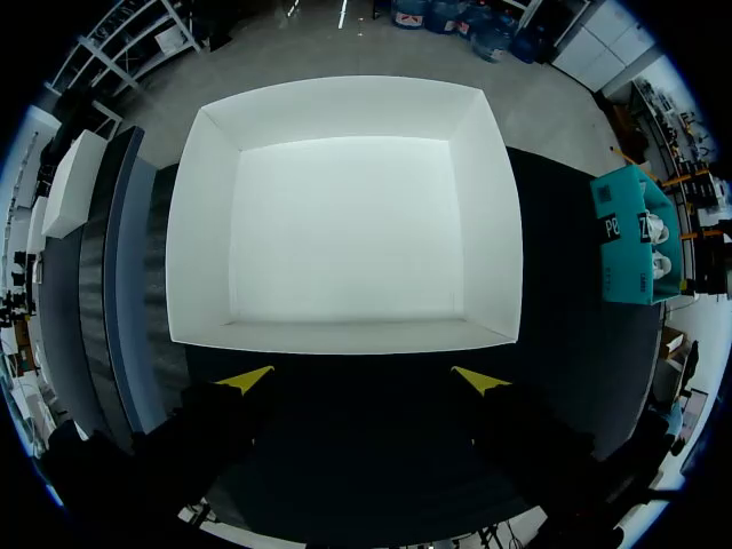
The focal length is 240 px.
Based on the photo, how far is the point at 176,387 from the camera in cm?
34.7

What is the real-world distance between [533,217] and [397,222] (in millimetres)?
259

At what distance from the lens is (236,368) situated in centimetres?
34.6

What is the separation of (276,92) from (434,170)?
263 mm

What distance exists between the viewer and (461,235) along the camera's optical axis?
0.35 m

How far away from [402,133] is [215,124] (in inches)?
11.58

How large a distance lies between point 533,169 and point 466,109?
0.21 metres

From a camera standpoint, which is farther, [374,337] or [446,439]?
[446,439]

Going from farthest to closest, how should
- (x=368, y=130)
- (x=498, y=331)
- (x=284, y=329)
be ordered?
(x=368, y=130), (x=284, y=329), (x=498, y=331)

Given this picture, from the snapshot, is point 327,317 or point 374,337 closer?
point 374,337

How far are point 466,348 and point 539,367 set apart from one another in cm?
29.8

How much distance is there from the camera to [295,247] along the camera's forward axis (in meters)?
0.35

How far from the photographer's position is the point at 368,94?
24.3cm

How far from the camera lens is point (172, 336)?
0.20 meters

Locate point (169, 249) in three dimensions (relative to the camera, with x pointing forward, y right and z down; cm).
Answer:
(20.5, -21.7, -3.4)

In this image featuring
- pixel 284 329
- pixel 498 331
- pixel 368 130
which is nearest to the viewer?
pixel 498 331

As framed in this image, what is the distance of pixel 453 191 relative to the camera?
346mm

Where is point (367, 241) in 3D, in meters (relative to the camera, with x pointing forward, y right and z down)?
(0.347, 0.006, -0.056)

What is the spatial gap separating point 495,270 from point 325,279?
0.23 metres

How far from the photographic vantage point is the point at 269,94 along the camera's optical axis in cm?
22.3

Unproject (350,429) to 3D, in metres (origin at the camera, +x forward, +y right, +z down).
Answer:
(0.343, -0.022, 0.245)

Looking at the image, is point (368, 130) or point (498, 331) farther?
point (368, 130)

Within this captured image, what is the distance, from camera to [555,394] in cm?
34.6
